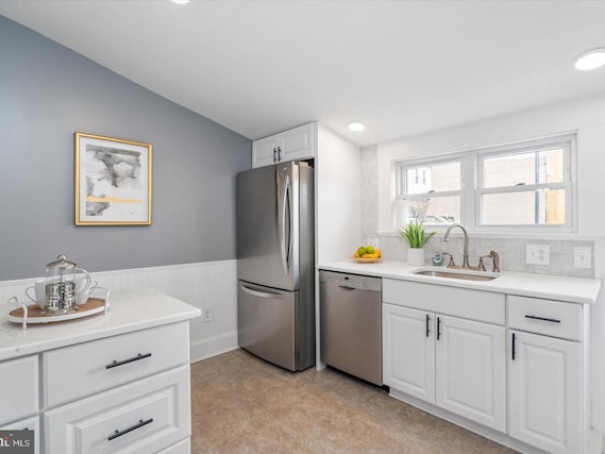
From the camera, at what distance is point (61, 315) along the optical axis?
4.10ft

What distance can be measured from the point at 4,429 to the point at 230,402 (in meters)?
1.44

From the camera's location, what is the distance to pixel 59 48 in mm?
2253

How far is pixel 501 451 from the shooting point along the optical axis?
5.72 ft

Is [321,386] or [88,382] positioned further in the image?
[321,386]

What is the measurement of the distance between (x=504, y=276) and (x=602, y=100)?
3.86ft

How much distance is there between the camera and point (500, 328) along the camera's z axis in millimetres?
1750

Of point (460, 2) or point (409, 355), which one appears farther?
point (409, 355)

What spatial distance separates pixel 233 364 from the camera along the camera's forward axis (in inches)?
113

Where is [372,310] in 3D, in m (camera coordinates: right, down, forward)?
(0.52, 0.62, 2.33)

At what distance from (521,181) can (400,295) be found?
49.0 inches

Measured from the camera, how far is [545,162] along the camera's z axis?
2220 millimetres

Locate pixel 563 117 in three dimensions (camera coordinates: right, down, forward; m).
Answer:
(1.65, -0.69, 2.01)

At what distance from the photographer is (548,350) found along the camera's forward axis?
160cm

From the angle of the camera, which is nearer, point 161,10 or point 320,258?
point 161,10

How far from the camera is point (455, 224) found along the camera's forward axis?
8.04ft

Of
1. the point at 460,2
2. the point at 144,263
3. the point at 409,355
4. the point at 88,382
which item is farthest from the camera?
the point at 144,263

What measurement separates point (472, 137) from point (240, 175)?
2.03 meters

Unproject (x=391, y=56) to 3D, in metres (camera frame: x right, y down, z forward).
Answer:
(0.53, -1.00, 1.87)

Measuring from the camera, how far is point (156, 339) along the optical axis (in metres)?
1.31

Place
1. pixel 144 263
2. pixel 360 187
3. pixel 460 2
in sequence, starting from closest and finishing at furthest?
pixel 460 2 → pixel 144 263 → pixel 360 187

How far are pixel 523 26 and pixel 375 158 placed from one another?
5.21 feet

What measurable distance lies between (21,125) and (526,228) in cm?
354
